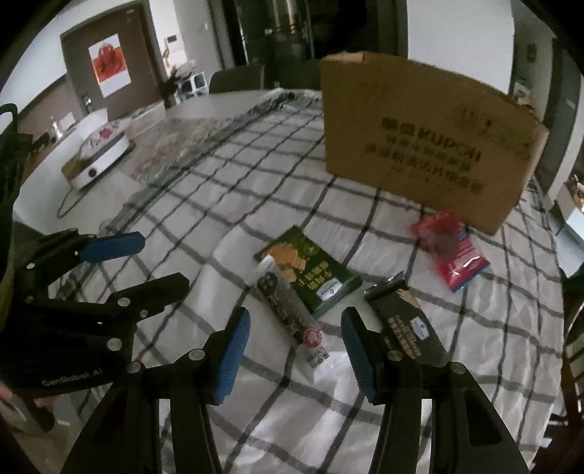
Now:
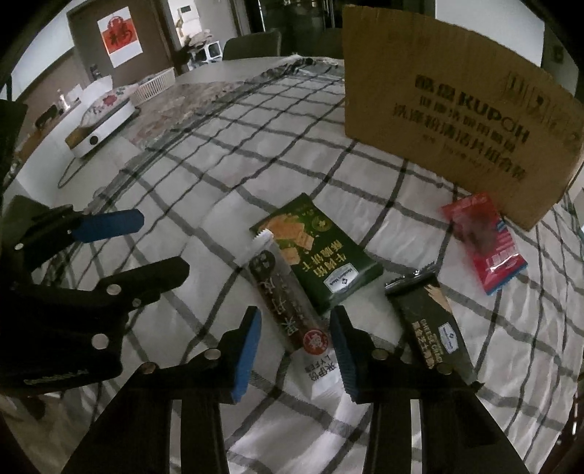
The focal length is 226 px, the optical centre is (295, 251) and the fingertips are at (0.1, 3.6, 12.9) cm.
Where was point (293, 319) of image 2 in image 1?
[294, 322]
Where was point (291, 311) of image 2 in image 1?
[292, 316]
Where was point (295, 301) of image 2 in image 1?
[295, 308]
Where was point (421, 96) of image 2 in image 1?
[387, 134]
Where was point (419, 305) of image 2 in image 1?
[392, 305]
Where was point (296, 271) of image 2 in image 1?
[294, 287]
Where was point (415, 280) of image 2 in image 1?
[388, 287]
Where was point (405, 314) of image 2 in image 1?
[382, 313]
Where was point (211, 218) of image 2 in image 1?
[220, 249]
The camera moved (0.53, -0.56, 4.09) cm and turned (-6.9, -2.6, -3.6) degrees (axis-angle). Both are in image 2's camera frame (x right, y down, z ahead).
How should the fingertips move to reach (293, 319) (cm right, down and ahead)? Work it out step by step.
Match in image 1: (294, 322)
Lens distortion: small
Without the rotation = (294, 322) rotated by (6.9, 2.6, 3.6) degrees = (301, 293)
Shift in y = 293 - 319 = -26 px
Pixels from centre = 293 - 251 = 42 px
Depth = (focal length * move down - pixels from centre * move ahead) / shift = (226 * (-0.56) - 42 * 4.09) / (-26) = (-126.56 - 171.78) / (-26) = -298.34 / (-26) = 11.5 cm
Right of the camera = (x - centre x) * depth / focal length = (293 - 295) * 11.5 / 226 = -0.1 cm
Down from the camera = (y - centre y) * depth / focal length = (319 - 251) * 11.5 / 226 = 3.5 cm
From the fingertips = (right, down, depth) - fingertips = (-0.1, 3.5, 11.5) - (0.1, 3.6, 12.9) = (-0.2, -0.1, -1.4) cm
Between the fingers? yes
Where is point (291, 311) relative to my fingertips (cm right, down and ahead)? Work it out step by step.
Match in image 1: (292, 316)
Lens distortion: small
Without the rotation = (292, 316) rotated by (6.9, 2.6, 3.6) degrees = (299, 287)
Shift in y = 287 - 311 = -24 px
Pixels from centre = 287 - 251 = 36 px
Depth = (focal length * move down - pixels from centre * move ahead) / shift = (226 * (-0.56) - 36 * 4.09) / (-24) = (-126.56 - 147.24) / (-24) = -273.8 / (-24) = 11.4 cm
Right of the camera = (x - centre x) * depth / focal length = (291 - 295) * 11.4 / 226 = -0.2 cm
Down from the camera = (y - centre y) * depth / focal length = (311 - 251) * 11.4 / 226 = 3.0 cm
From the fingertips = (right, down, depth) - fingertips = (-0.2, 3.0, 11.4) - (0.1, 3.6, 12.9) = (-0.3, -0.6, -1.5) cm
Between the fingers? yes
